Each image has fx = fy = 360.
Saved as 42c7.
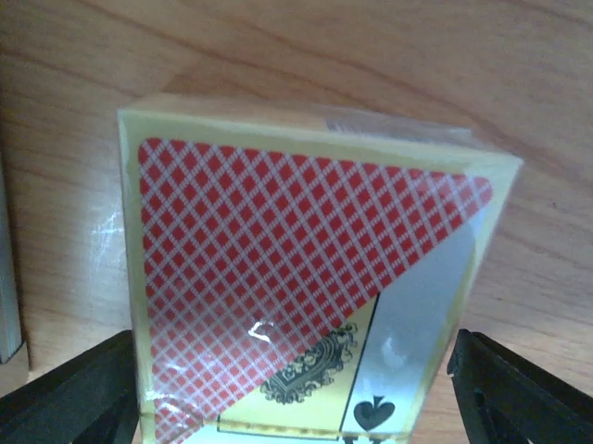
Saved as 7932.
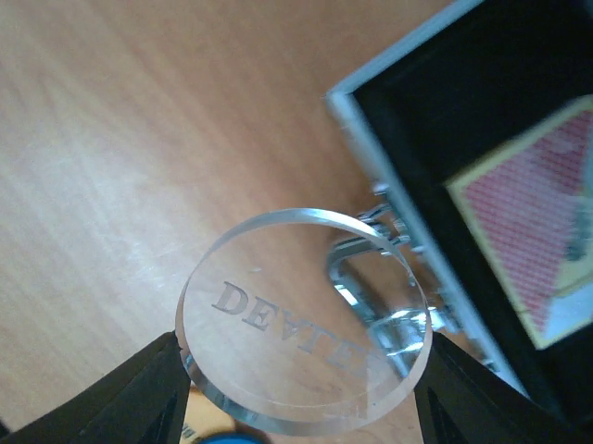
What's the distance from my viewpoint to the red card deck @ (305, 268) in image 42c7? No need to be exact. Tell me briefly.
Roughly 0.07 meters.
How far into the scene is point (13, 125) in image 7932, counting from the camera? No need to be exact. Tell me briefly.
0.15 meters from the camera.
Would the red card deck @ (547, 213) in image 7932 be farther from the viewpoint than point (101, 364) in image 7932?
no
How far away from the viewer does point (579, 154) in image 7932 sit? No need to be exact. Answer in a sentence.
Its depth is about 0.14 meters.
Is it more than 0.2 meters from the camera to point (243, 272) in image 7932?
no
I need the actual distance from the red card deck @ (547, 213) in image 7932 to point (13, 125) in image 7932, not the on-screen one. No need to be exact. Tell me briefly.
Just about 0.23 meters.
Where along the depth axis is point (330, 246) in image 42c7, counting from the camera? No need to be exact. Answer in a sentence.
I'd estimate 0.06 meters.
